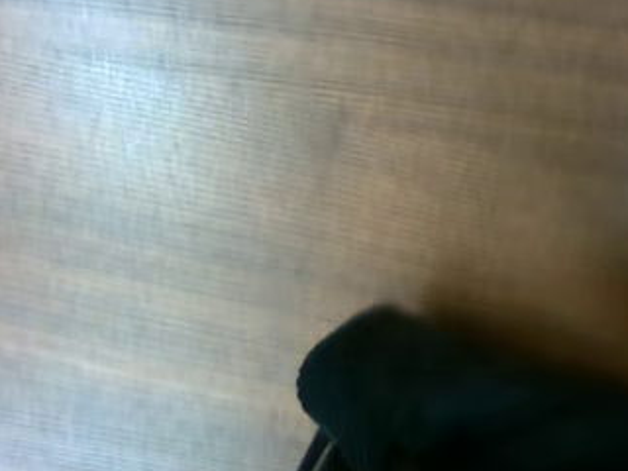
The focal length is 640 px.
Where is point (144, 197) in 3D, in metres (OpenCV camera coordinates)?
(-0.049, -0.011, 0.194)

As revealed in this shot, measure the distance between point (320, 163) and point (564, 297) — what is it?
8.2cm

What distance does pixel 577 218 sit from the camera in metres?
0.180

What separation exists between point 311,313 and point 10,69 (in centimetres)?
11.2

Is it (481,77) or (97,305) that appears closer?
(481,77)

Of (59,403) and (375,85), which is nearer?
(375,85)

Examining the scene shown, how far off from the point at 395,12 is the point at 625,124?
0.073 meters

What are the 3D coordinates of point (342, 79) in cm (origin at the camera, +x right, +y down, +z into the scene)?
(0.9, -4.4, 18.2)

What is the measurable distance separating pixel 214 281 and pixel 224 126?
4.6 centimetres

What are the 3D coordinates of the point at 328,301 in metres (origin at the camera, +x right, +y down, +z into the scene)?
(0.005, 0.020, 0.192)

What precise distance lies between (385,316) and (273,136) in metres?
0.063

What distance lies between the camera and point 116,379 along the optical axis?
203mm

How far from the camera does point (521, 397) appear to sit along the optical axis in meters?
0.187

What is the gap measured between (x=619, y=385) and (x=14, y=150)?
194 millimetres

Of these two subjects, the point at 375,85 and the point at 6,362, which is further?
the point at 6,362

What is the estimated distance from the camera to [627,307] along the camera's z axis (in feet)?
0.597

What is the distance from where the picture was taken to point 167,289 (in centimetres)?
19.7

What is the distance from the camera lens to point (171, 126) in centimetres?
19.0

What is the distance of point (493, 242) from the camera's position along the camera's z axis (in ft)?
0.603

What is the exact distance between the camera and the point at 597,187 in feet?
0.585

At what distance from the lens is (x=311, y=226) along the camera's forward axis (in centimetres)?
18.9
